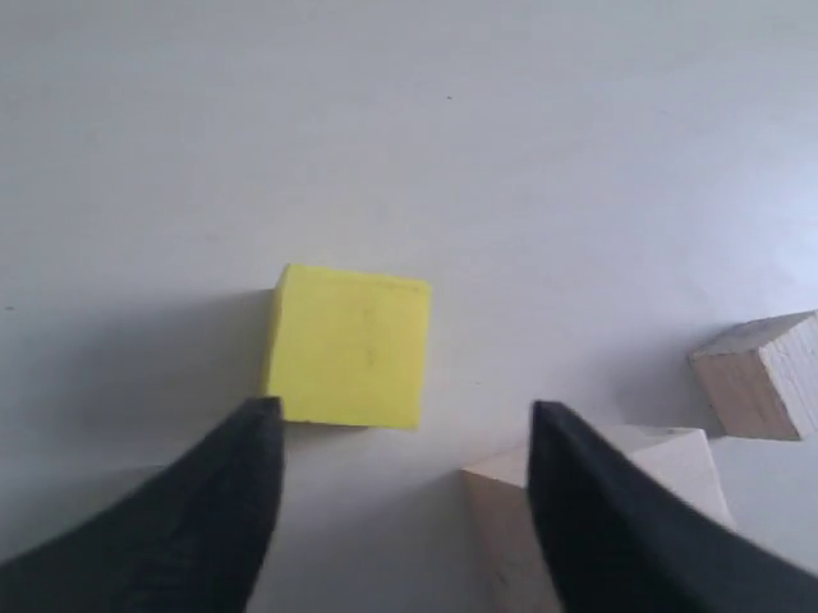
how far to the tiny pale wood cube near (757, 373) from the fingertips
25.9 centimetres
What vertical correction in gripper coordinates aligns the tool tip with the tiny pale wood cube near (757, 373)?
down 8.2 centimetres
